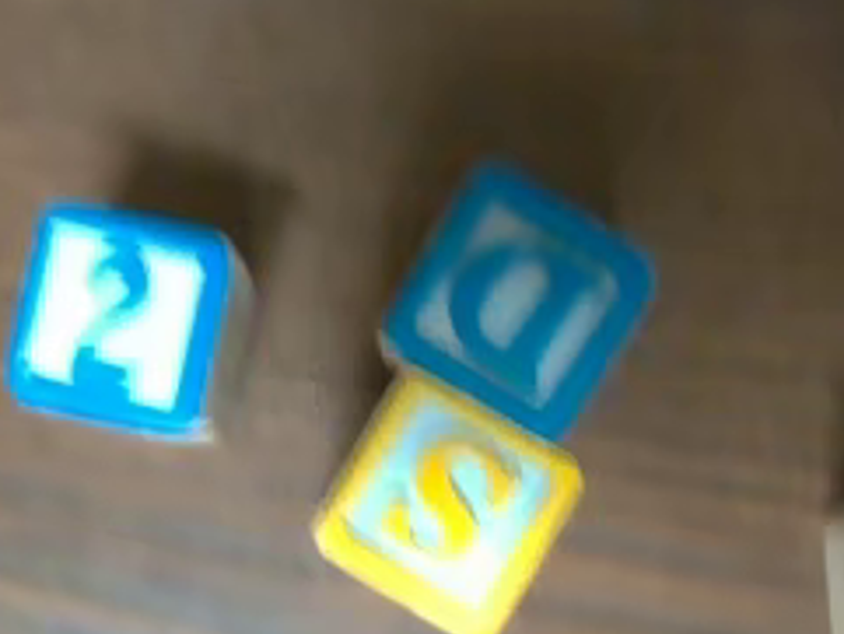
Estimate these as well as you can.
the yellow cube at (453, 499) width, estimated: 0.03 m
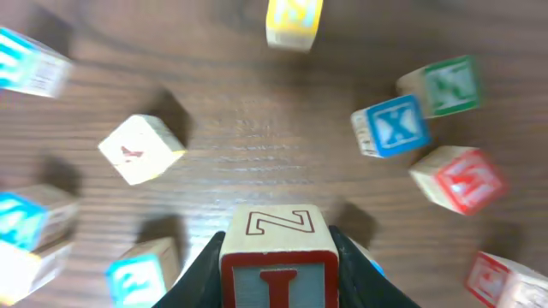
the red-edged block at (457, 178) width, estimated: 0.04 m
